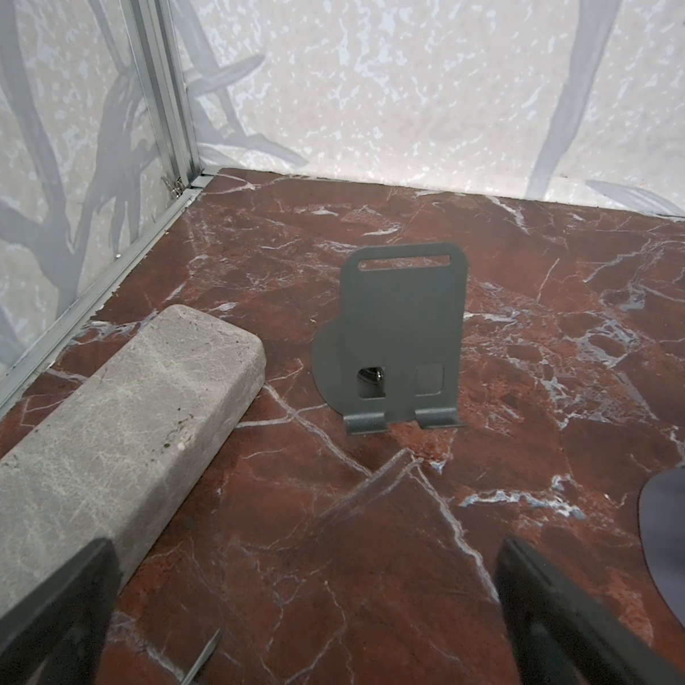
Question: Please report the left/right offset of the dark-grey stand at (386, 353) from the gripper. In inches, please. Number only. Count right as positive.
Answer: +1.6

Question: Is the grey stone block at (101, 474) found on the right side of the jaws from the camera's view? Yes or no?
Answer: no

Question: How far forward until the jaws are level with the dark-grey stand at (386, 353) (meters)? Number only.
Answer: 0.101

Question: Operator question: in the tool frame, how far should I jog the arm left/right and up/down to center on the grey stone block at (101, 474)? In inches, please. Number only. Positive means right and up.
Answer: (-3.2, -1.1)

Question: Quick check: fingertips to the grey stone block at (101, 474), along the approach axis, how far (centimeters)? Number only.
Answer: 5.7

